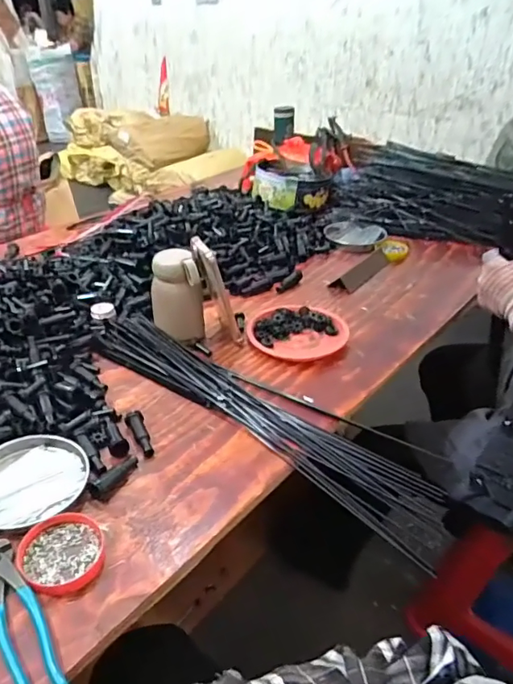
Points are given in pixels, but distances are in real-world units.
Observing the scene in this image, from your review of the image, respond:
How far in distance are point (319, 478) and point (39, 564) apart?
1.025ft

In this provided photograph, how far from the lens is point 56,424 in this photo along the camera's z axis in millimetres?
582

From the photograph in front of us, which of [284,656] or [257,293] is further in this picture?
[284,656]

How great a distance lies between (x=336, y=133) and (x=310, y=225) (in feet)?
1.861

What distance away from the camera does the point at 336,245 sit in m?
1.191

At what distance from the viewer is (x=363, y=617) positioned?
4.088 feet

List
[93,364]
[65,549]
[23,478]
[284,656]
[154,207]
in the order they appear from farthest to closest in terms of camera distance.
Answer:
[284,656], [154,207], [93,364], [23,478], [65,549]

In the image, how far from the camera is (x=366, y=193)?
1.388 meters

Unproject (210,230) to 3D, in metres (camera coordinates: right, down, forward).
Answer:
(-0.099, -0.232, 1.068)

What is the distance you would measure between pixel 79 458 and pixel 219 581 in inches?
33.41

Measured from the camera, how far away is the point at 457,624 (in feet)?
3.548

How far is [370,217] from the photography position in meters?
1.294

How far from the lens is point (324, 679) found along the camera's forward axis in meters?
0.326

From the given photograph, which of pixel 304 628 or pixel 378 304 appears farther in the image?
pixel 304 628

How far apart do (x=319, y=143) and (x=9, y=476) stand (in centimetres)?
128.0

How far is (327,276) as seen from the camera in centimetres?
104.1

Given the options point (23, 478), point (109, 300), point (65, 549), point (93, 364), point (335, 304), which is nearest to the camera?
point (65, 549)

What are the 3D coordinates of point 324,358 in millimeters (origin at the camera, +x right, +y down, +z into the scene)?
(100, 28, 768)

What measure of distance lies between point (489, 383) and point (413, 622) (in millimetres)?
612

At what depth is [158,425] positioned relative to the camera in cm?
63.9

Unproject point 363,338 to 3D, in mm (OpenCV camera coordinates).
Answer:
(170, -3, 830)

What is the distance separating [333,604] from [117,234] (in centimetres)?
106.7

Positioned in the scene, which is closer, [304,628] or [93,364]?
[93,364]
